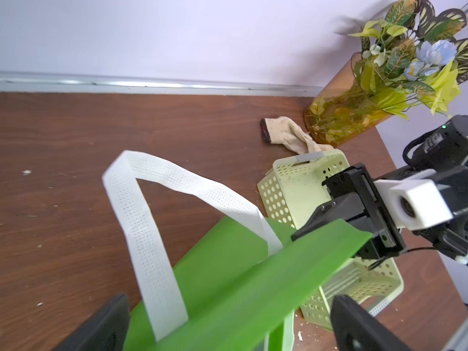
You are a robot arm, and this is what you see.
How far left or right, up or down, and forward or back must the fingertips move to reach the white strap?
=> Left 7.2 cm / up 2.5 cm / forward 8.9 cm
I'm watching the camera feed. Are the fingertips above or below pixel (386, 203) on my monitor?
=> Below
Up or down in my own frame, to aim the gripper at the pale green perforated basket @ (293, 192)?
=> Down
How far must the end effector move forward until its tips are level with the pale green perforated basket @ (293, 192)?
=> 36.8 cm
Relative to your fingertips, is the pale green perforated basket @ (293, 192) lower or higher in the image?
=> Higher
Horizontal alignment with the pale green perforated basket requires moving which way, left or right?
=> Right
